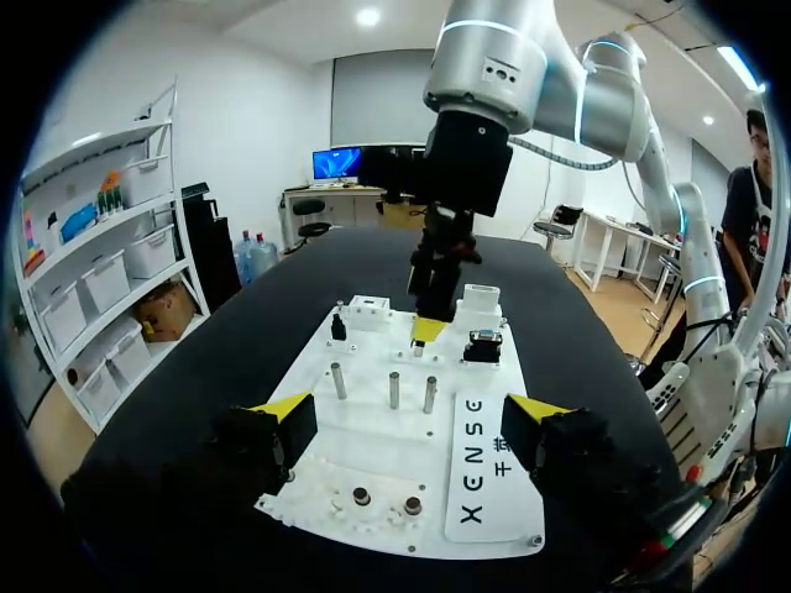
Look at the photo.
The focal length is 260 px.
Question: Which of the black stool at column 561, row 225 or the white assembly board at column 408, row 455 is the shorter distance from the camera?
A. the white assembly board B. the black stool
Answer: A. the white assembly board

